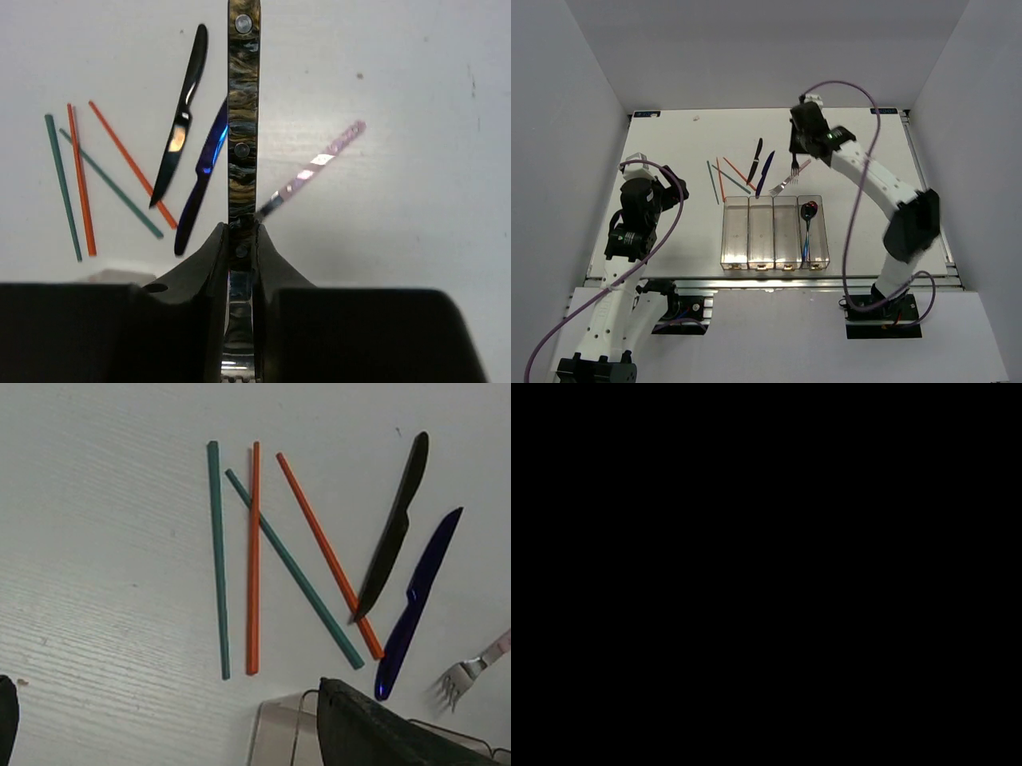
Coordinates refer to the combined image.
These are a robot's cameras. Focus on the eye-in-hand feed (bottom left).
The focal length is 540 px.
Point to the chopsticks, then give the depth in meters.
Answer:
[253, 556], 0.423 meters

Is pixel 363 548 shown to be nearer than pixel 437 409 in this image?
Yes

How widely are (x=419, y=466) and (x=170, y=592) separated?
11.01 inches

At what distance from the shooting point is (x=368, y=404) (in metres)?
0.534

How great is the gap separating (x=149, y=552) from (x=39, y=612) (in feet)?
0.295

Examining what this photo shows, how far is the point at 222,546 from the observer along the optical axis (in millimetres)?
413

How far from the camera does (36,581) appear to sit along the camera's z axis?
1.132ft

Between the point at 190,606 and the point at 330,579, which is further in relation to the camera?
the point at 330,579

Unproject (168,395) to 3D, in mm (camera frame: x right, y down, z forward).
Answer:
(-69, -141, 437)

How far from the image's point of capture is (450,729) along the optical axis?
0.461 m

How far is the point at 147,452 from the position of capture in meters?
0.413

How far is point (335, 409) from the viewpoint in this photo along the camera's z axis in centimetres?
51.2

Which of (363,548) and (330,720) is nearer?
(330,720)

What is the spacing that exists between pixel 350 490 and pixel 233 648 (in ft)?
0.607

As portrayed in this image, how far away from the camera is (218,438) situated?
0.446 metres

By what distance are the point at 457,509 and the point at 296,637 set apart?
0.225 m

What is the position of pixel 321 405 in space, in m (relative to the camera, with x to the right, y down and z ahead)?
(0.057, -0.148, 0.507)

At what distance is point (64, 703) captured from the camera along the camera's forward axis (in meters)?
0.329
